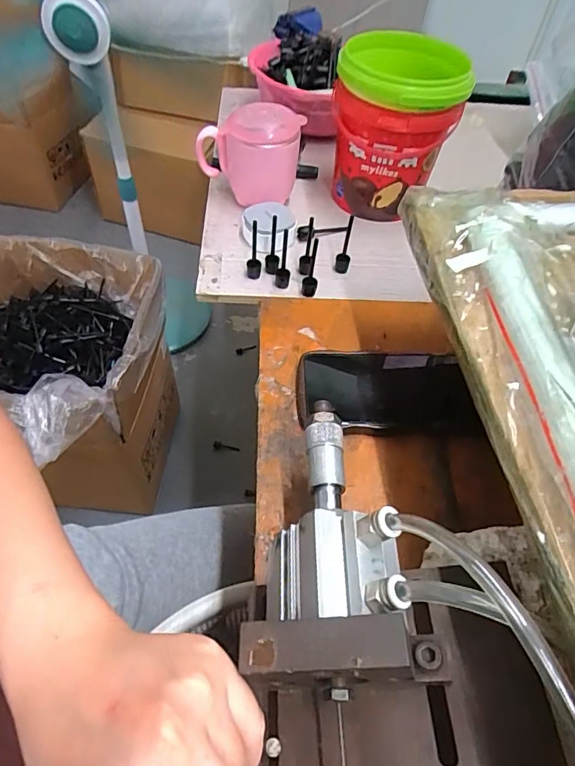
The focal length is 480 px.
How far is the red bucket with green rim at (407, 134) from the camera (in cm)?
53.7
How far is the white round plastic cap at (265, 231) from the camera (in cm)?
51.9
